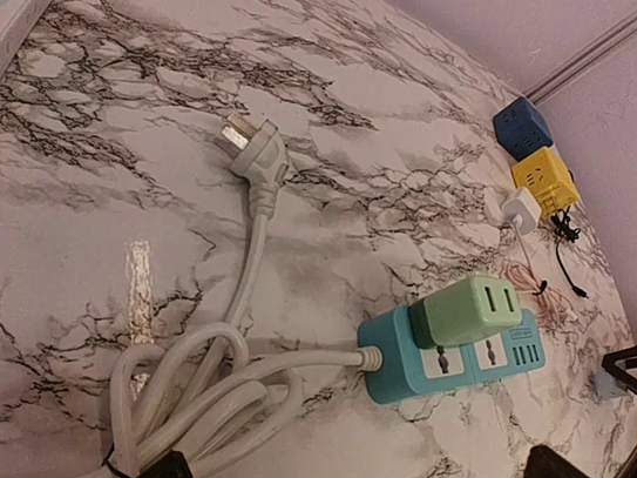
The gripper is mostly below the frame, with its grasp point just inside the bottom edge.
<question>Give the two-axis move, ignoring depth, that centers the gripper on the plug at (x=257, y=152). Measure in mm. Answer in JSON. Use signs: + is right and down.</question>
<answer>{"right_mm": -52, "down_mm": -62}</answer>
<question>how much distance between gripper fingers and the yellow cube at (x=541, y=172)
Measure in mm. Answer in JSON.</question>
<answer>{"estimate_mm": 444}</answer>
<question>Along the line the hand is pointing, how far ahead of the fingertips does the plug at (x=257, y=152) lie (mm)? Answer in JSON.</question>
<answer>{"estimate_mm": 141}</answer>
